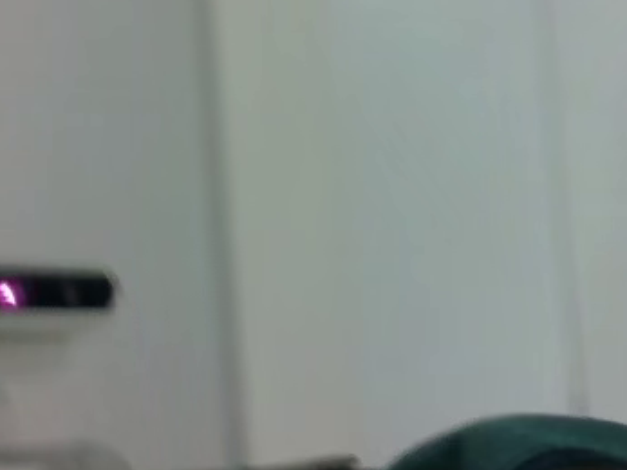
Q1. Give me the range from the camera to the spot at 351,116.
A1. 0.927 metres or so.

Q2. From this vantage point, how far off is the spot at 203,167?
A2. The depth is 1.366 metres.

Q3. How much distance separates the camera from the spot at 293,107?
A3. Maybe 1.046 metres.

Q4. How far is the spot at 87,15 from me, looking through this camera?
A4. Around 1.373 metres.

